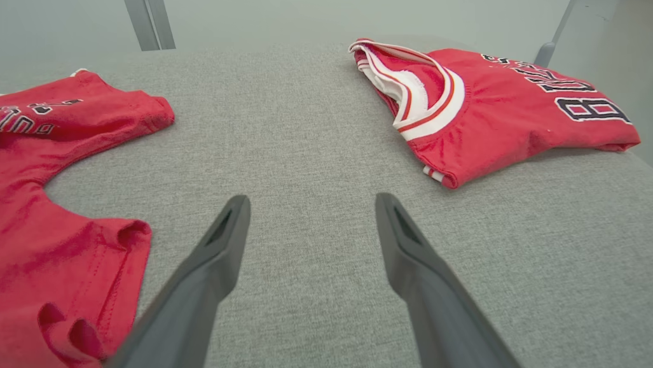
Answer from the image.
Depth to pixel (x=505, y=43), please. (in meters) 0.848
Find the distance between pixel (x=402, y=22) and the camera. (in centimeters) 74.9
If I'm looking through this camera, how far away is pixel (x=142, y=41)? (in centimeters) 64.8
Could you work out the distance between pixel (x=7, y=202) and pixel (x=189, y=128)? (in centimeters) 12.5
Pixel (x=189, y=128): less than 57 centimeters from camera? yes
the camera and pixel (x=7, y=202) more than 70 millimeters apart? yes
